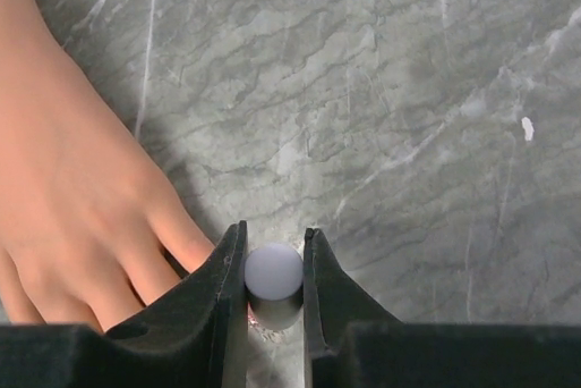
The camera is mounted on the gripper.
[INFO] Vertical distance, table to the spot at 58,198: 3.5cm
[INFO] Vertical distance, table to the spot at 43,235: 3.5cm
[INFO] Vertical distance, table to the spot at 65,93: 2.8cm
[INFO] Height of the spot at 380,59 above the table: 0.0cm
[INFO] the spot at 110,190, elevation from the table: 2.8cm
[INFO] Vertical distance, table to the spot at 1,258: 2.4cm
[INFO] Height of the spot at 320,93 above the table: 0.0cm
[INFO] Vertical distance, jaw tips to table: 4.1cm
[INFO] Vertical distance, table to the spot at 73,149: 3.2cm
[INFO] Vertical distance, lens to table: 18.3cm
